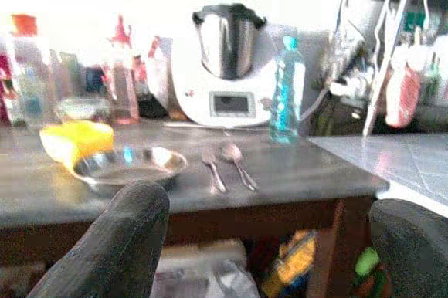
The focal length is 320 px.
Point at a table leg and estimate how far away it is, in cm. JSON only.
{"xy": [341, 243], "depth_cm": 57.7}
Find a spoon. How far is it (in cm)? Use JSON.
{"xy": [230, 152], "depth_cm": 60.6}
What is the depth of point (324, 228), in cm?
55.9
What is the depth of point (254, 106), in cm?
83.6
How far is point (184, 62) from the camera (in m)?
0.844
